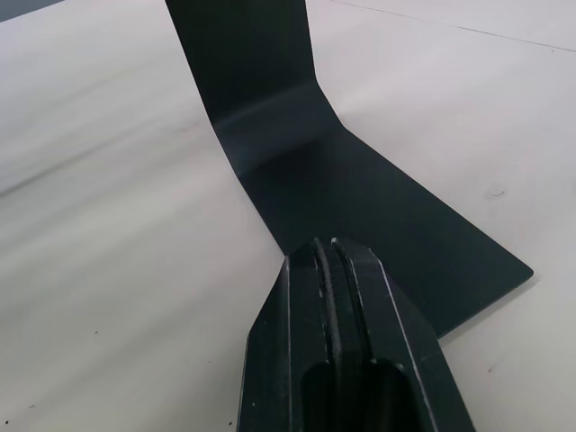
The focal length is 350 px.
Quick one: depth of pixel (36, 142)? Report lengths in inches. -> 7.9
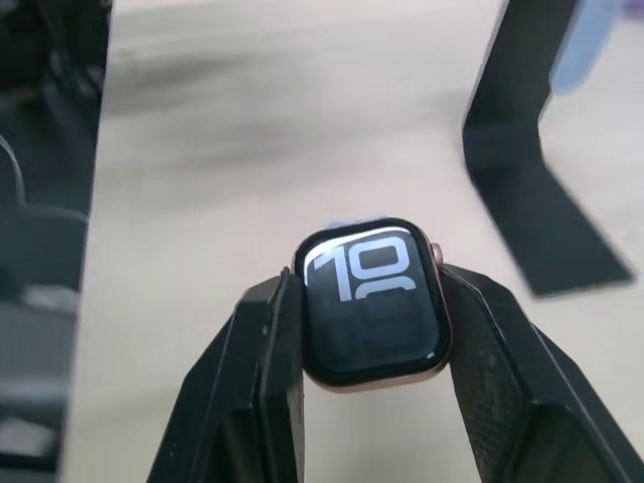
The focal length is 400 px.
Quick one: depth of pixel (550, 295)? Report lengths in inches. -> 7.6
